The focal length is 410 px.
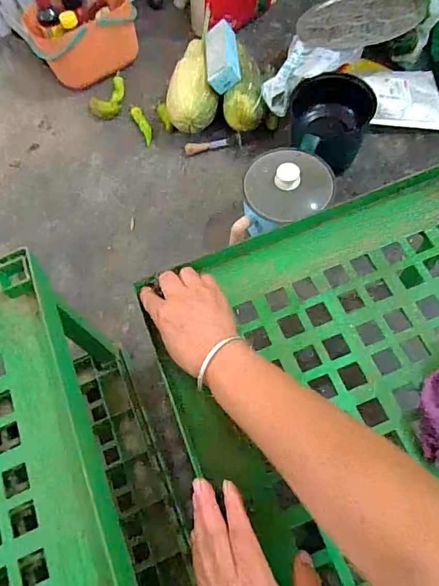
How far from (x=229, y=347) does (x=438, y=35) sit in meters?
1.152

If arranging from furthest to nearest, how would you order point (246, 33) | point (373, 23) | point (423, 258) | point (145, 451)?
1. point (246, 33)
2. point (373, 23)
3. point (145, 451)
4. point (423, 258)

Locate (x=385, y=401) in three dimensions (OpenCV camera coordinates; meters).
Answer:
(0.172, 0.113, 0.421)

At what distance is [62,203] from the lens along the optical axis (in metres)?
0.978

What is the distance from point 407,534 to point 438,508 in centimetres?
2.4

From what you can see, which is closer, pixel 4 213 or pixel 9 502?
pixel 9 502

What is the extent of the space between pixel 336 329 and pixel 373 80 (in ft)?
2.544

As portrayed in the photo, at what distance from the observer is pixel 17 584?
357mm

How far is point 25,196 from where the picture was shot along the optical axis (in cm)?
99.9

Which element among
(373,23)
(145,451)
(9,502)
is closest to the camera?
(9,502)

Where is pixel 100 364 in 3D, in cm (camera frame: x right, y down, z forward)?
(-21.7, 12.9, 73.9)

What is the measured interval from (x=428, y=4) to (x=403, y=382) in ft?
2.976

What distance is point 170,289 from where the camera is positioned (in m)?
0.425

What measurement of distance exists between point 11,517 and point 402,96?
41.08 inches

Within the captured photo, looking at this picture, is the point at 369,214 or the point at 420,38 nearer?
the point at 369,214

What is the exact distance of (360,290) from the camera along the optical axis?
47.7 centimetres

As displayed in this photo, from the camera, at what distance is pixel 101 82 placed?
112.7cm

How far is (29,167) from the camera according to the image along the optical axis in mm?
1048

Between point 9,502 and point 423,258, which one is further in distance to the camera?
point 423,258

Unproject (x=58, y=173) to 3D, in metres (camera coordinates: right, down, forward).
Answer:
(-0.406, -0.300, 1.024)

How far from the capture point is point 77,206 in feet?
3.184

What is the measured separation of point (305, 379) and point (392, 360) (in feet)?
0.317

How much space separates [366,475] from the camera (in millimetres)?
259
